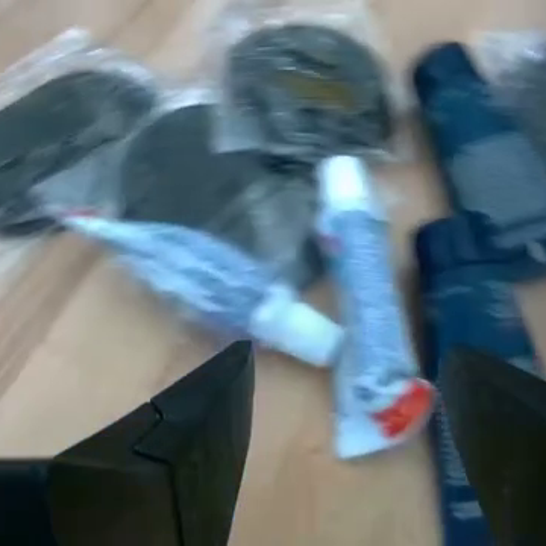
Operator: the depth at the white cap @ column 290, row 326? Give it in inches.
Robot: 6.2 in
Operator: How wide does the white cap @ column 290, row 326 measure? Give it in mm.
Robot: 17 mm
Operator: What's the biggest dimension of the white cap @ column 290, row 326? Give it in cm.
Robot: 2.9 cm
